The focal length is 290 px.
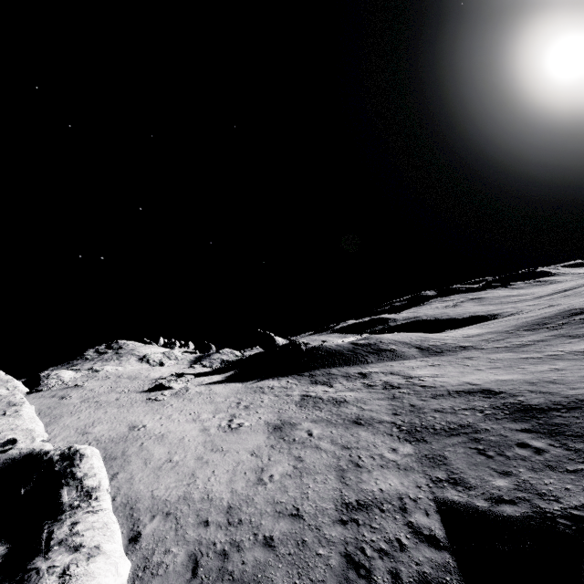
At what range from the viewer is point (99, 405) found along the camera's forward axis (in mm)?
22328

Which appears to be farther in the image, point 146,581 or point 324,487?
point 324,487

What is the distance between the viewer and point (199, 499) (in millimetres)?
9953

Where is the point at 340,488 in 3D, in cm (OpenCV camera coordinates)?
(157, 631, 937)

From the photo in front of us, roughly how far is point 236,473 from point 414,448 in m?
6.92

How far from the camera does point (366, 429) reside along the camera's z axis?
1359cm

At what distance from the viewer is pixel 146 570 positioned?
752 cm

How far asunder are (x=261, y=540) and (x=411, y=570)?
3803 mm

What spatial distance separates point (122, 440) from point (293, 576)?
12793mm

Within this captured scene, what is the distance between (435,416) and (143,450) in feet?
45.8

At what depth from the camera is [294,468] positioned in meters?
11.1

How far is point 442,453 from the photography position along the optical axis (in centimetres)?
1025

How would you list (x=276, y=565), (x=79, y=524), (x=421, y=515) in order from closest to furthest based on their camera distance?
(x=276, y=565) < (x=421, y=515) < (x=79, y=524)

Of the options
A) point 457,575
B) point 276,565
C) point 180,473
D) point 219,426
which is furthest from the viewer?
point 219,426

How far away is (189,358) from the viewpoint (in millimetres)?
44500

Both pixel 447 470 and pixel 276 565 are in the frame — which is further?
pixel 447 470

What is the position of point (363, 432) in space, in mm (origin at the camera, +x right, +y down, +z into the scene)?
(3247, 6390, 13234)

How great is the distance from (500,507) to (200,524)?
821 centimetres

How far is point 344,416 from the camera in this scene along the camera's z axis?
15.9 meters

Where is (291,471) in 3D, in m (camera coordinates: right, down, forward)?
(-0.02, 6.72, 10.94)

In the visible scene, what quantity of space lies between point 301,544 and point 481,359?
20.1 meters

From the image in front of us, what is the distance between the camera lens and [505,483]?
7.87 metres

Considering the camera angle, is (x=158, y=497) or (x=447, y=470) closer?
(x=447, y=470)
